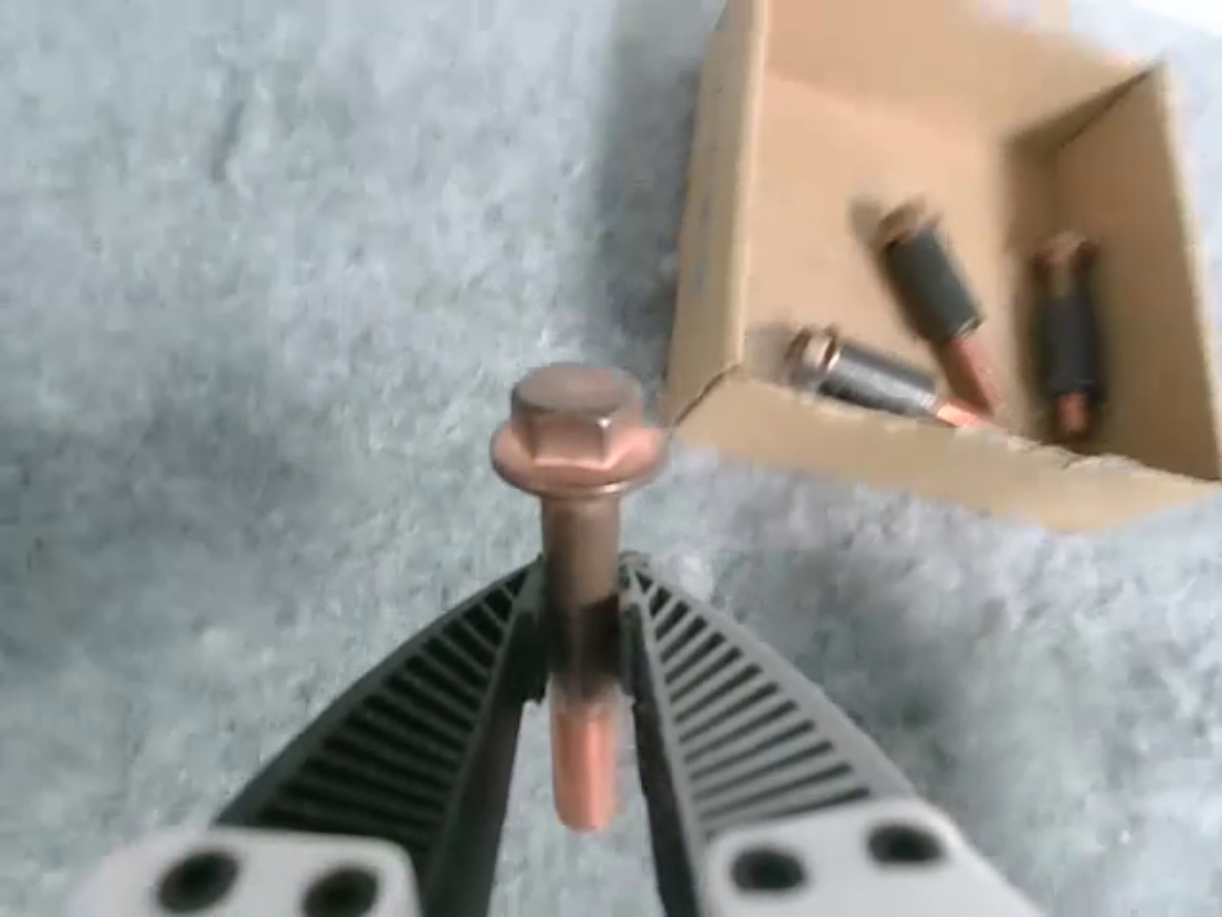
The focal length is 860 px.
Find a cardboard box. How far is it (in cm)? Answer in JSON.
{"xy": [837, 109], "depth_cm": 31.6}
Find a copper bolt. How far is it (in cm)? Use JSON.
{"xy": [575, 447], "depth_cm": 10.3}
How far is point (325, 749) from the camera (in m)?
0.087
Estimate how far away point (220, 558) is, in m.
0.216
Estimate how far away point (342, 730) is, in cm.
9.0
